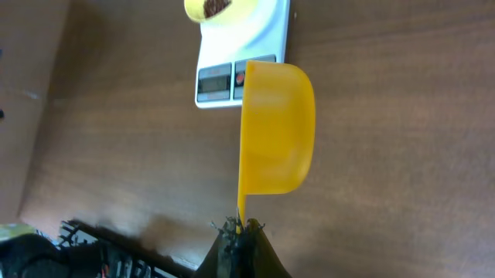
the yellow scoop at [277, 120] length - 60mm
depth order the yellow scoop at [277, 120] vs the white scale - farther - the white scale
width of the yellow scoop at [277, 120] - 32mm
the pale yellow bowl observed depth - 319mm
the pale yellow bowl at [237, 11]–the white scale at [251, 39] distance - 44mm
